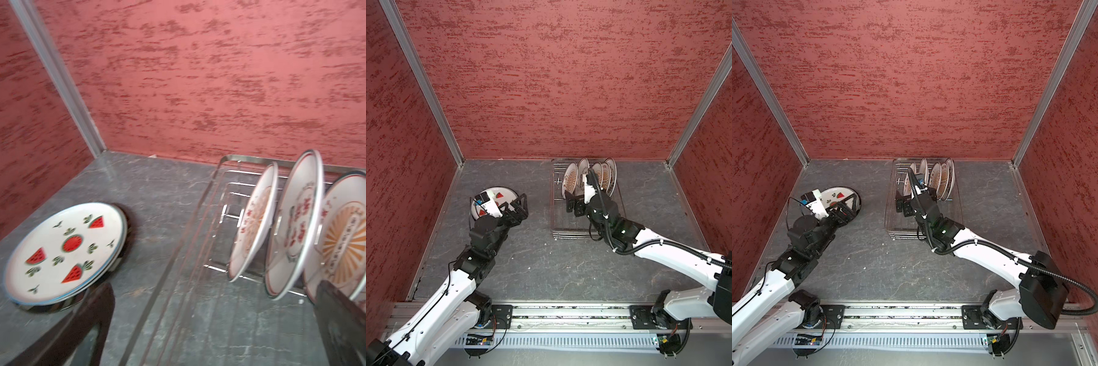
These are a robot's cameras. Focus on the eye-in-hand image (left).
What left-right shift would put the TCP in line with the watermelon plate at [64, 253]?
The arm's lateral step to align the jaws with the watermelon plate at [64, 253] is 281 mm to the left.
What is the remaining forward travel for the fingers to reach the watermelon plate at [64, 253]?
Counting only the direction the gripper points, the watermelon plate at [64, 253] is ahead of the jaw tips by 236 mm.
